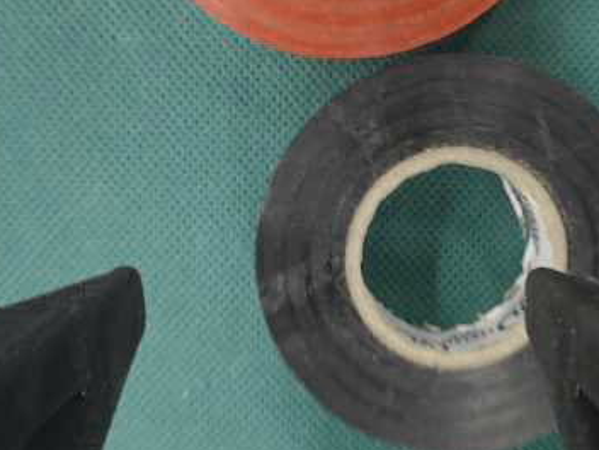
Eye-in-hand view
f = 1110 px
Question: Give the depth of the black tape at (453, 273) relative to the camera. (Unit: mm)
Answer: 191 millimetres

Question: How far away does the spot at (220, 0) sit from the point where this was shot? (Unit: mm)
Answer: 171 millimetres

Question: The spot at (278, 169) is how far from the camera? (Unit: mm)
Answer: 172 millimetres

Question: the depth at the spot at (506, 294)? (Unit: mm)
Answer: 191 millimetres

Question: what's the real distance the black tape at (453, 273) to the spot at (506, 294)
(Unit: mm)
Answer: 10 millimetres

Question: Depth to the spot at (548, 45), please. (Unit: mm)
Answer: 186 millimetres

